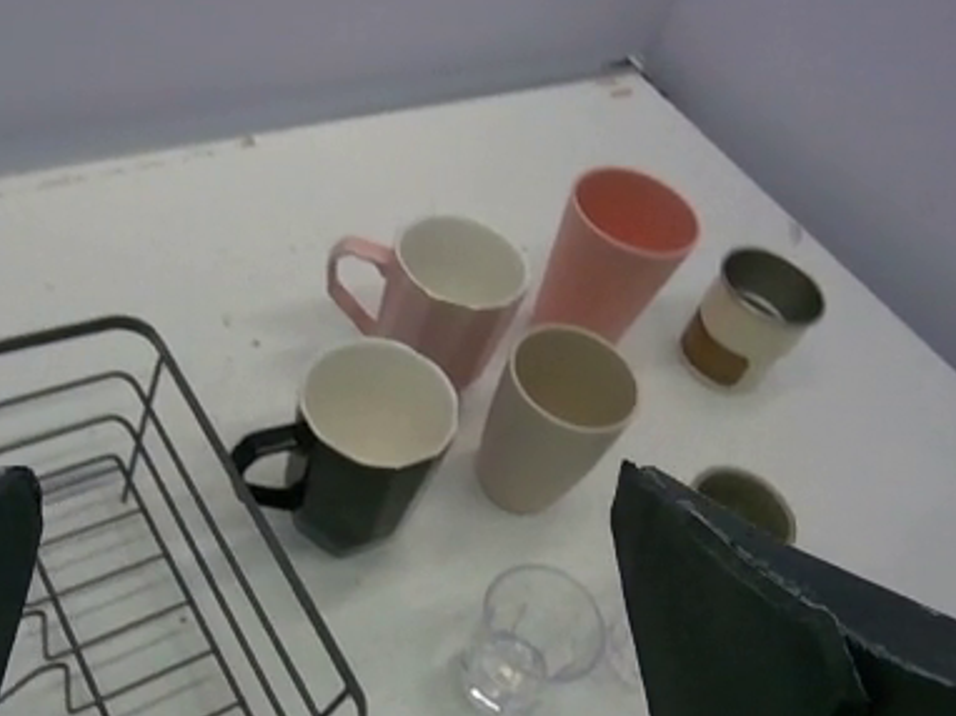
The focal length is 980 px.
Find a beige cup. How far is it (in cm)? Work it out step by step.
Position in the image: (764, 301)
Endpoints: (717, 386), (787, 261)
Apparent span = sqrt((787 - 717)**2 + (386 - 261)**2) = 143 px
True span ~ 10.3 cm
Distance = focal length * true span / apparent span = 980 * 10.3 / 143 = 70.6 cm
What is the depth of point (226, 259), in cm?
70.2
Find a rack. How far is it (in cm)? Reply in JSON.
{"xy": [181, 692], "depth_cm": 49.3}
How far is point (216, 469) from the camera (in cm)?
58.4
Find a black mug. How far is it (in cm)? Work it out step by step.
Position in the image: (369, 434)
Endpoints: (292, 512), (431, 364)
Apparent span = sqrt((431 - 292)**2 + (512 - 364)**2) = 203 px
True span ~ 11.2 cm
Distance = focal length * true span / apparent span = 980 * 11.2 / 203 = 54.1 cm
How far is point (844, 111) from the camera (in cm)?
87.9
